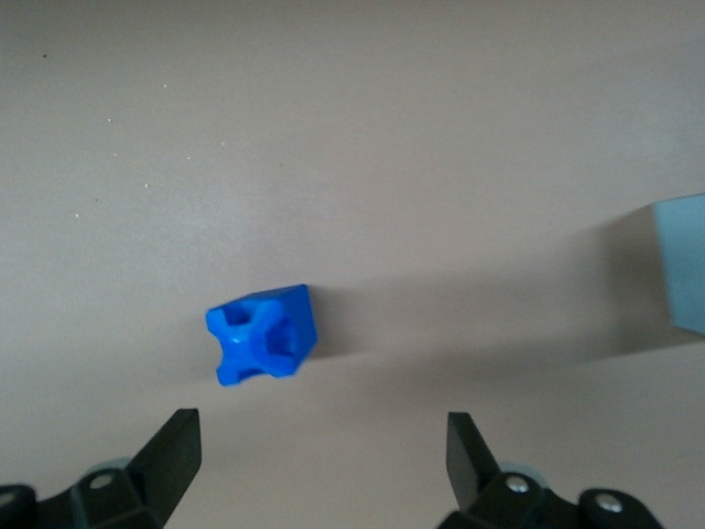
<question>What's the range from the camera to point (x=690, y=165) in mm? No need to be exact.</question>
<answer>298 mm.</answer>
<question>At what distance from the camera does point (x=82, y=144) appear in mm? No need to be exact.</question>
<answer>328 mm.</answer>
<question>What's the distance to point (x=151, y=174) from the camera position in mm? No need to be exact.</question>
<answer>325 mm.</answer>
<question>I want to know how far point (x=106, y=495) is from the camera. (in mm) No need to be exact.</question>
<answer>92 mm.</answer>
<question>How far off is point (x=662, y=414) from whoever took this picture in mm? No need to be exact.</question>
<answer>306 mm.</answer>
